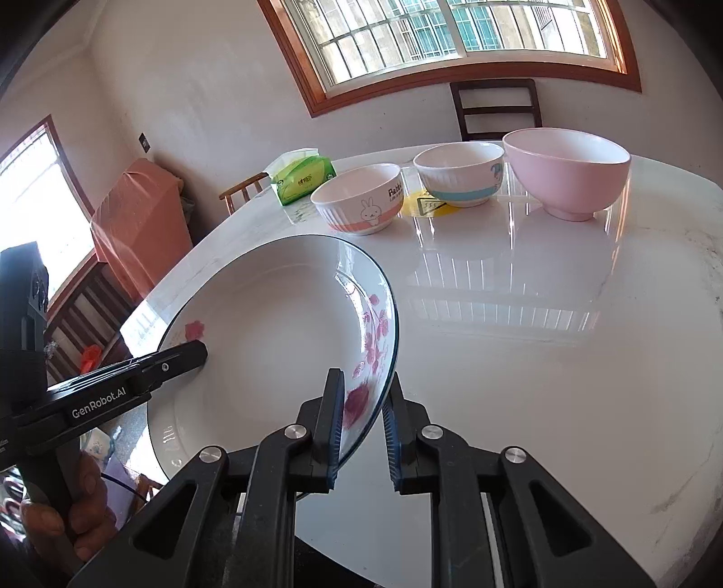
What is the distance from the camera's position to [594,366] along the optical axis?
0.129 meters

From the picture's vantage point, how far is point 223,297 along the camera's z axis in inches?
7.59

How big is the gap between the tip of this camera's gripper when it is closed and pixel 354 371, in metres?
0.011

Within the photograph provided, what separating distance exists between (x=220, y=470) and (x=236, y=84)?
178.4 cm

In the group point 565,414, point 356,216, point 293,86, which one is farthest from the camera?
point 293,86

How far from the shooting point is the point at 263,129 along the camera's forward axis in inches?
50.12

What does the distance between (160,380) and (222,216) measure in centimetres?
226.5

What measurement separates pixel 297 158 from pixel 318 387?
1.776ft

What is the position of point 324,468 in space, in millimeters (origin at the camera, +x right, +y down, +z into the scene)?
(-10, 44, 67)

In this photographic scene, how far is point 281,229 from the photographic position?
0.453 metres

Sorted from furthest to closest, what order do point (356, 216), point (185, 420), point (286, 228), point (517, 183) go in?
point (286, 228) > point (517, 183) > point (356, 216) > point (185, 420)

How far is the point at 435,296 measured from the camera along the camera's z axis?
222 mm

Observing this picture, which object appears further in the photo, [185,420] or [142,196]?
[142,196]

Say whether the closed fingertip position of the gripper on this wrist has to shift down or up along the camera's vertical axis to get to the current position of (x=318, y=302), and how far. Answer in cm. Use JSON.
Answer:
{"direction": "up", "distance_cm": 4.0}

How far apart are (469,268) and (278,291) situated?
16.1 cm

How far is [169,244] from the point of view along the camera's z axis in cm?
179.4

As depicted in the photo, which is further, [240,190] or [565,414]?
[240,190]

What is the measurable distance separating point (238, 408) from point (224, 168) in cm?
199.3

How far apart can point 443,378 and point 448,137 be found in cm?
115.0

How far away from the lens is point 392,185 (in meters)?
0.278

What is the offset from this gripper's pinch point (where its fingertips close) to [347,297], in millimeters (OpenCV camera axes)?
(-9, -43, 34)

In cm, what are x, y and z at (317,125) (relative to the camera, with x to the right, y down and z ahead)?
(-21.5, -91.0, 116.0)

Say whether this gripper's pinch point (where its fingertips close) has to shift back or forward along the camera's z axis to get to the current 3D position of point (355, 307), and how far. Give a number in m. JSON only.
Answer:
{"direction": "forward", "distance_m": 0.028}

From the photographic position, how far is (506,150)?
227 millimetres

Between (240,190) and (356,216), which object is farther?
(240,190)

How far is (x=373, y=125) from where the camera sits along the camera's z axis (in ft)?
3.497

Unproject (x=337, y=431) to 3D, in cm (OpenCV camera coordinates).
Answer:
(-0.8, 4.0, 8.3)
